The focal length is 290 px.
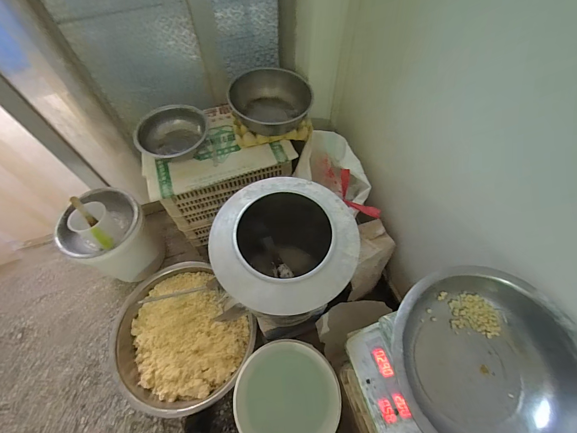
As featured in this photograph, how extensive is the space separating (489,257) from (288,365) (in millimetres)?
695

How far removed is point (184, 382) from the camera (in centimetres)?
107.3

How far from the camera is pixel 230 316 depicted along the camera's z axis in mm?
943

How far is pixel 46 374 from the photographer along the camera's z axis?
119.4 cm

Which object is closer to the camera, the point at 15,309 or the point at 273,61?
the point at 273,61

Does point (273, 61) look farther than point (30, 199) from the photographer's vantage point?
No

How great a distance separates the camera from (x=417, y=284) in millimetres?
558

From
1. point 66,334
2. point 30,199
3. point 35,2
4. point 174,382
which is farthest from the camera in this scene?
point 30,199

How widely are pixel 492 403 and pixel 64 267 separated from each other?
1.712 meters

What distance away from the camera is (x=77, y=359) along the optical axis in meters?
1.223

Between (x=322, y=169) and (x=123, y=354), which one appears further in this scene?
(x=123, y=354)

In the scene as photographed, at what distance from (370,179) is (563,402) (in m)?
0.799

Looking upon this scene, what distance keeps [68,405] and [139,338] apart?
37.5 cm

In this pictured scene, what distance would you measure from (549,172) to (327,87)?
77.1 cm

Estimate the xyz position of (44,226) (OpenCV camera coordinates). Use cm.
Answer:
(-126.1, 5.2, 148.2)

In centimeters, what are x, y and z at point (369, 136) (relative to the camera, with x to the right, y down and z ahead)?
(29.4, -29.3, 104.2)

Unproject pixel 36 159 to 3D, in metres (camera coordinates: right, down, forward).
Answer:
(-1.177, -0.265, 1.344)

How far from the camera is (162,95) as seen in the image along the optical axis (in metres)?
1.085

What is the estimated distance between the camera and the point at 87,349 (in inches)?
48.90

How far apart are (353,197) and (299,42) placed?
1.869 ft

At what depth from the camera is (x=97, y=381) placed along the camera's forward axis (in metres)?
1.180

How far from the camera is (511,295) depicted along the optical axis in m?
0.574

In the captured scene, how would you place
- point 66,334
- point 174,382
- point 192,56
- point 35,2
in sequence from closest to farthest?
point 35,2 < point 192,56 < point 174,382 < point 66,334
